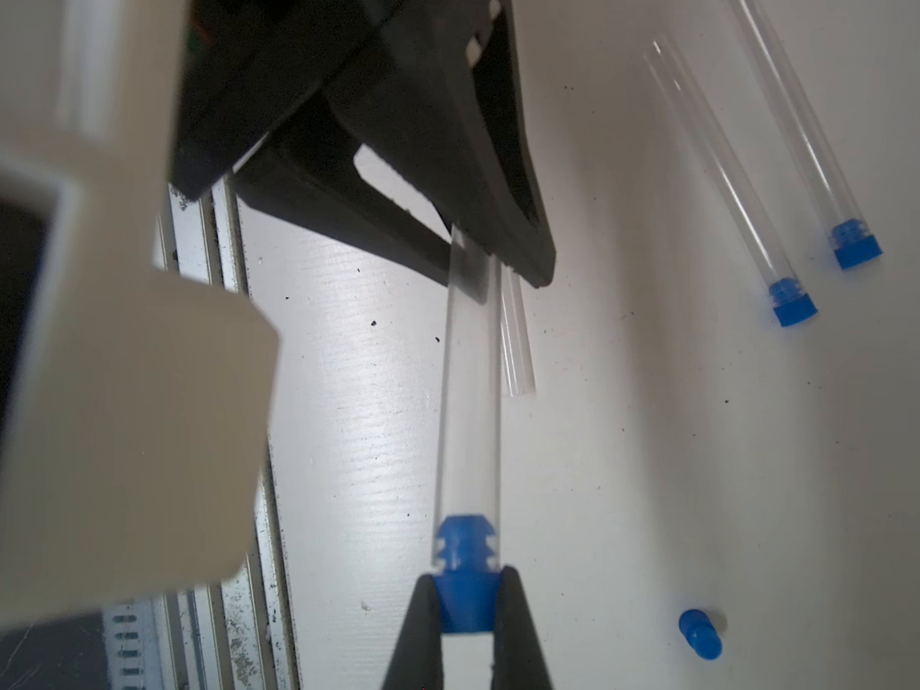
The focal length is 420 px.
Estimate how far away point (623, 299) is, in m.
0.23
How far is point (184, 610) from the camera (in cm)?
26.9
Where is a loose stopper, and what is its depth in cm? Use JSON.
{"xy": [700, 634], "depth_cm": 21.1}
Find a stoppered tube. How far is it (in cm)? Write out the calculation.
Position in the image: (724, 178)
Edge pixels: (654, 38), (800, 321)
Apparent size = √((800 - 654)² + (321 - 38)²) = 318 px
Actual size ≈ 15.9 cm
Distance = focal length · actual size / apparent size = 420 · 15.9 / 318 = 21.0 cm
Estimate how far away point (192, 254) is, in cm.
26.5
